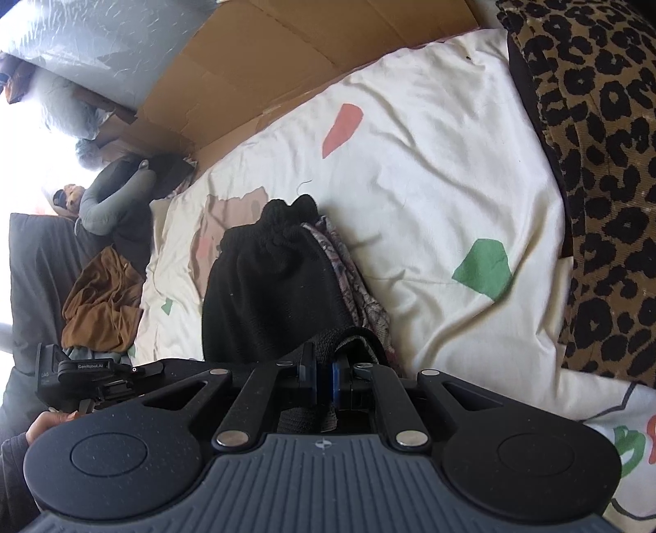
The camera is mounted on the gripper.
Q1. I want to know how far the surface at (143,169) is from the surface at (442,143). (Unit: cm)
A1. 80.8 cm

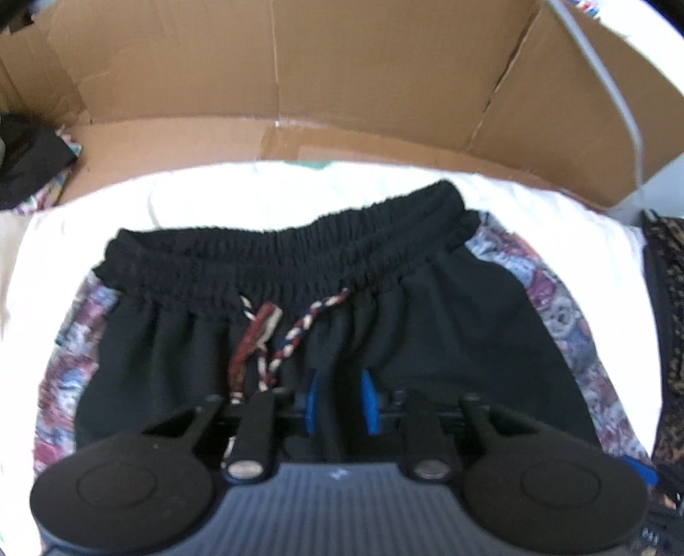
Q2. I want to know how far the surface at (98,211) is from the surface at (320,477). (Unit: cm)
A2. 31.4 cm

